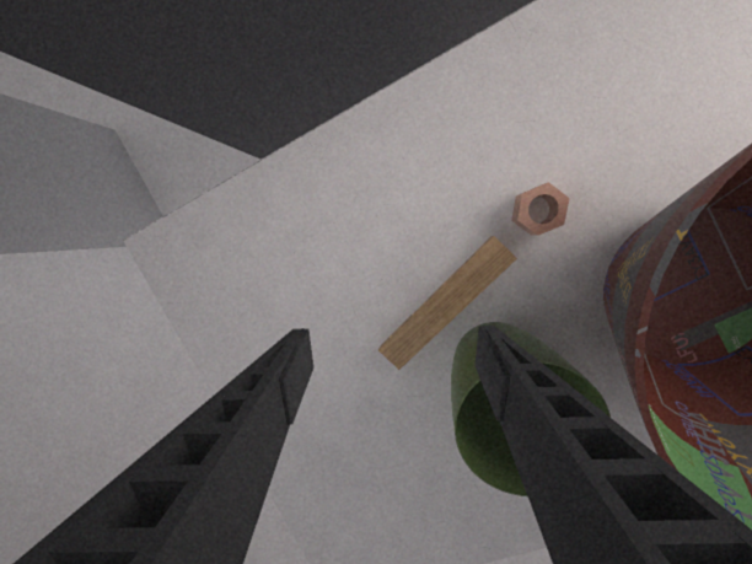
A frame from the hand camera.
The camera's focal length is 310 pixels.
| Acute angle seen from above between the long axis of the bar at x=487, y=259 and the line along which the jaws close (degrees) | 46 degrees |
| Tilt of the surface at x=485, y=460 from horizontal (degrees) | 89 degrees |
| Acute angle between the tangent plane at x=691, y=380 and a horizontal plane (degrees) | 67 degrees |
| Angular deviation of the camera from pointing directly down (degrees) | 14 degrees |
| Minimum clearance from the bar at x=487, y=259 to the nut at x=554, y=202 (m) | 0.022 meters |
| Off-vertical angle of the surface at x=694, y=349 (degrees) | 90 degrees |
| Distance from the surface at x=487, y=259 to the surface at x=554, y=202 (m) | 0.073 meters |
